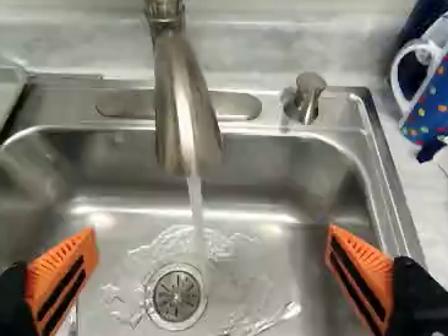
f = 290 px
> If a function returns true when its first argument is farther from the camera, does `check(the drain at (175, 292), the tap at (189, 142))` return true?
yes
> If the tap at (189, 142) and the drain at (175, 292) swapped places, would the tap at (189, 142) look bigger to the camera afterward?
no
